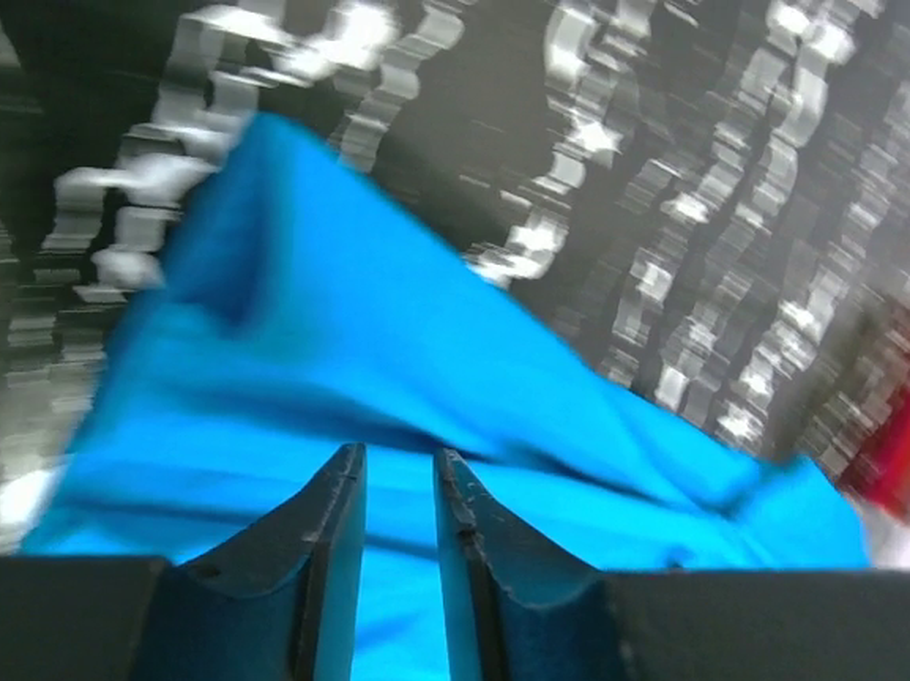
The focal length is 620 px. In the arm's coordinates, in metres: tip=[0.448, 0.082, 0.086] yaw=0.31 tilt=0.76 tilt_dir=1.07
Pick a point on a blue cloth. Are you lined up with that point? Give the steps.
Blue cloth: at (316, 323)
Going straight down, the gripper lands at: (304, 394)
Gap right in the picture ~ 0.005 m
Gap up in the picture ~ 0.020 m
Picture right, in the arm's axes = (cos(yaw), sin(yaw)) = (cos(0.31), sin(0.31)) = (0.952, 0.305)
Picture up, in the arm's axes = (-sin(yaw), cos(yaw)) = (-0.305, 0.952)
Move = gap right * picture right + gap up * picture up = 0.005 * (0.952, 0.305) + 0.020 * (-0.305, 0.952) = (-0.001, 0.021) m
Goal = tip + move = (0.448, 0.082) + (-0.001, 0.021) = (0.447, 0.103) m
Distance to move = sqrt((-0.001)**2 + 0.021**2) = 0.021 m
Lined up (within 0.02 m)? 0.021 >= 0.02, so no
